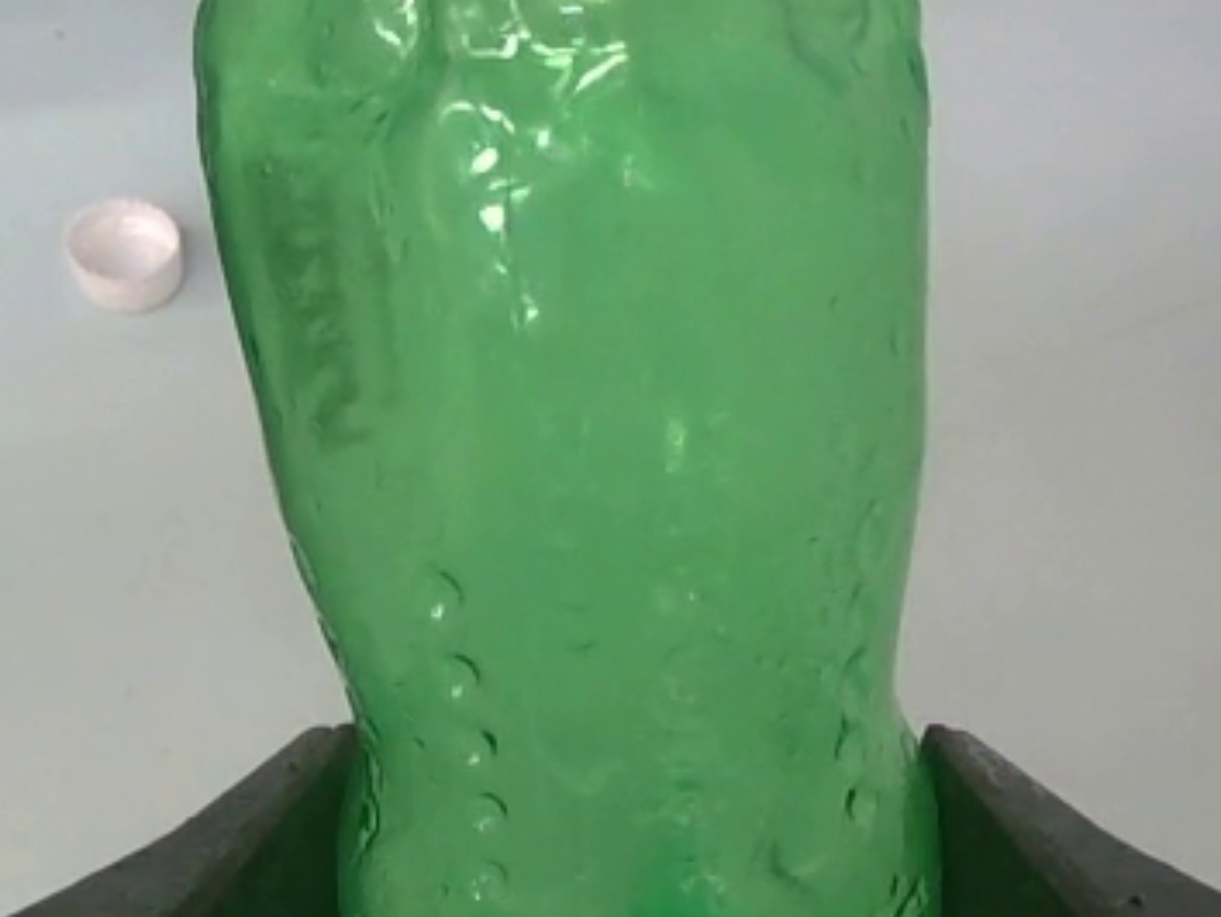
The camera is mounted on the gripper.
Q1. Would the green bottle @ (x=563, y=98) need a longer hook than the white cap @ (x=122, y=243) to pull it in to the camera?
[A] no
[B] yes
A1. [A] no

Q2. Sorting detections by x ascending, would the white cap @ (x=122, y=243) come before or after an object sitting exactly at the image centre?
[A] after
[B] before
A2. [B] before

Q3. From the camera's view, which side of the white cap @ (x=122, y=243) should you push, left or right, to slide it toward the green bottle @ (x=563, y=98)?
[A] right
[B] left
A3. [B] left

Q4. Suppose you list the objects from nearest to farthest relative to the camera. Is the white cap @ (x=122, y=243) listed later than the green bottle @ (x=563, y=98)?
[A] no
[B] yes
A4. [B] yes

